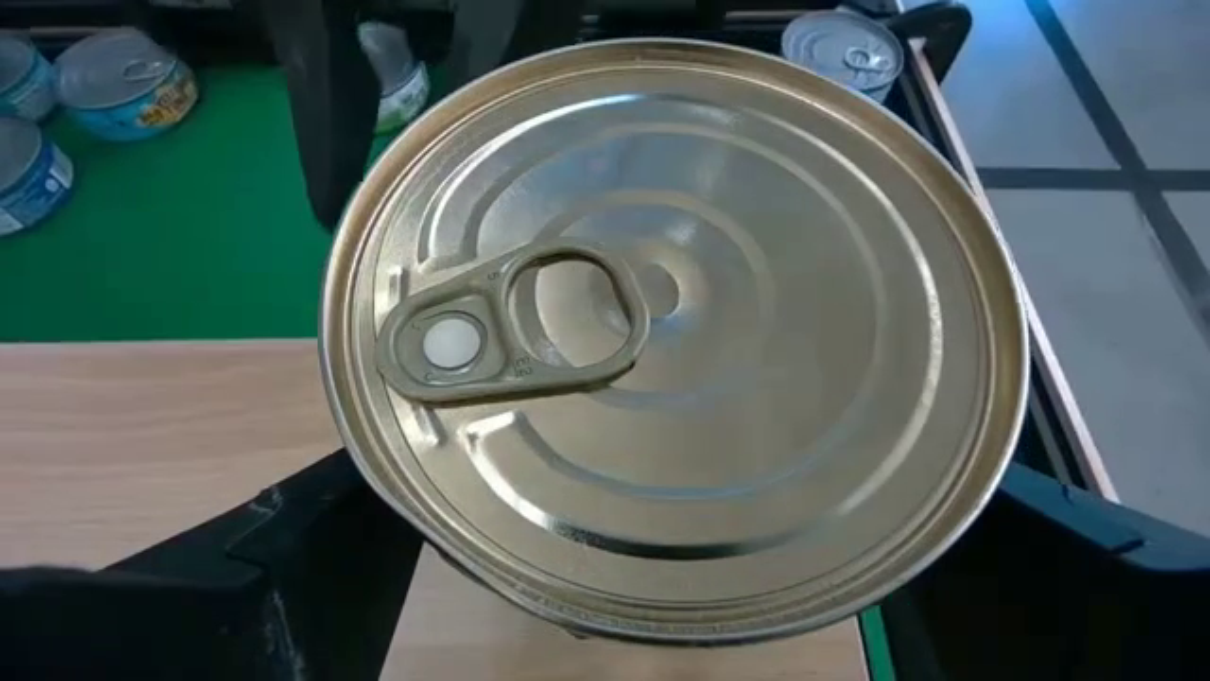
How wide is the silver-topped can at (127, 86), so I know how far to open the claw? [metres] 0.090 metres.
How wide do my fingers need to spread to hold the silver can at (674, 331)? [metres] 0.090 metres.
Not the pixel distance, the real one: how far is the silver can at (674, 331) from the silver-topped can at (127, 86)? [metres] 0.526 metres.
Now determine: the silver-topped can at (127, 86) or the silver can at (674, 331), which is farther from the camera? The silver-topped can.
